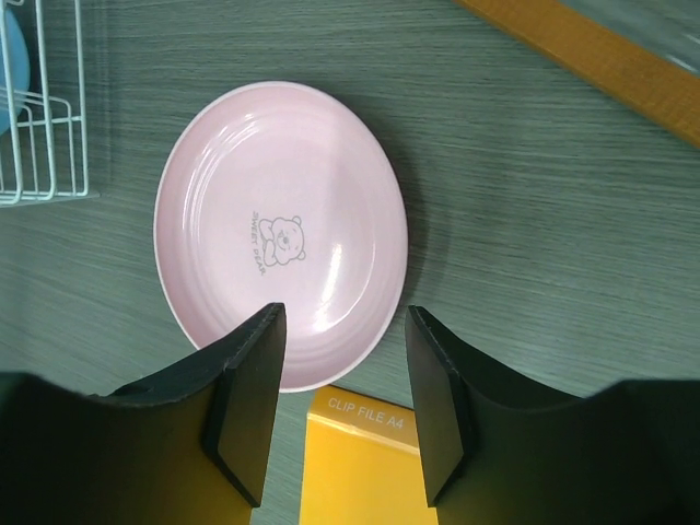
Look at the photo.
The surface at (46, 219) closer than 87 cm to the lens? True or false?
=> true
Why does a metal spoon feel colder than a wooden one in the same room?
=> Metal conducts heat away from your hand faster than wood does.
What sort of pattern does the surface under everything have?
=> A streaky wood grain
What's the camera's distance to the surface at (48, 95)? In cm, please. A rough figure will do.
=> 36
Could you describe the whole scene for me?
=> A shiny pink plate with a small bear drawing lies on a greenish-grey wood-grain surface. A white wire rack holding something blue is at the top left, a brown wooden-looking strip crosses the top right corner, and a yellow item labelled CLIP FILE A4 is at the bottom. Two dark gripper fingers come in from the lower edge.
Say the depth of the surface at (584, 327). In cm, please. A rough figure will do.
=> 22
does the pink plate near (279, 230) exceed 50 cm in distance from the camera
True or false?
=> false
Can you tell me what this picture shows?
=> A robot gripper's two dark fingers reach toward a pink plate on a grey-green wood-grain surface, with a yellow clip file and a white wire rack nearby.
